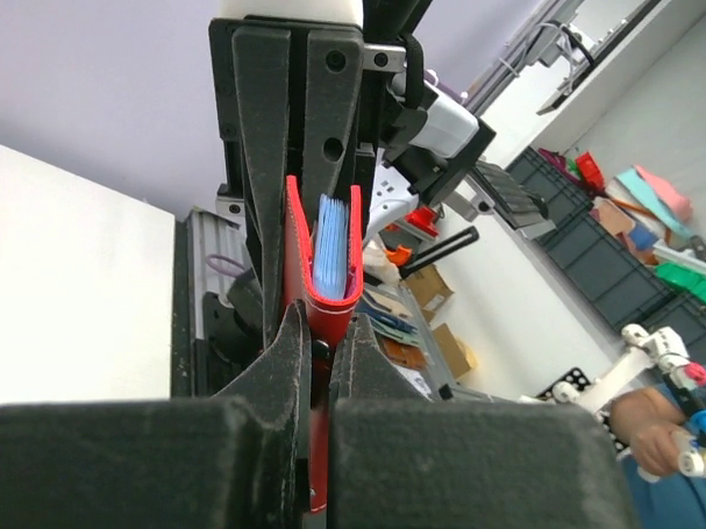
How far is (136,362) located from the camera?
51.9 cm

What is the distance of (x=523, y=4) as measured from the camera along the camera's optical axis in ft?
2.313

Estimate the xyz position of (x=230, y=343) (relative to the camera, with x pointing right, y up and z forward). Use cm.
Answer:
(-15.8, -10.3, 59.2)

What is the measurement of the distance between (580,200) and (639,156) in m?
0.394

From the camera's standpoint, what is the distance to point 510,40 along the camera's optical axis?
730 millimetres

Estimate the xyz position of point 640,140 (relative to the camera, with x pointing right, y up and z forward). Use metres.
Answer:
(1.569, 0.680, 2.442)

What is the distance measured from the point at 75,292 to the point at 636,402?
41.27 inches

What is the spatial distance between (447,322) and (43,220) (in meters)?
2.579

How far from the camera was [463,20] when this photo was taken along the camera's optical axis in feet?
2.290

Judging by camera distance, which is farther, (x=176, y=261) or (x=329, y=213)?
(x=176, y=261)

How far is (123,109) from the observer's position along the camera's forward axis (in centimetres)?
66.8

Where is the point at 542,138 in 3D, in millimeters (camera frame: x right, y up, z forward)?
(1134, 751, 2696)

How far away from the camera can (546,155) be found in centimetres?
271.4

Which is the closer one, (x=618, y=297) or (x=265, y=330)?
(x=265, y=330)

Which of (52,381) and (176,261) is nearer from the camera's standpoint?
(52,381)

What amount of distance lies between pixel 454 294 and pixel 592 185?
1.031 meters

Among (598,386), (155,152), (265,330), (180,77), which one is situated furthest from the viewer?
(598,386)

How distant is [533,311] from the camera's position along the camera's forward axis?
249.1 cm

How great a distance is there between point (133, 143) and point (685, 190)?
2486 millimetres

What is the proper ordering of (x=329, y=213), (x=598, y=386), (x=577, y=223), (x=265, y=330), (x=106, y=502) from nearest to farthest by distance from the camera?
(x=106, y=502) < (x=329, y=213) < (x=265, y=330) < (x=598, y=386) < (x=577, y=223)

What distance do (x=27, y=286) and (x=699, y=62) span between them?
3.026 m

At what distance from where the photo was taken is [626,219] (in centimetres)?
222.8

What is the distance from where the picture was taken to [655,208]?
2175 mm
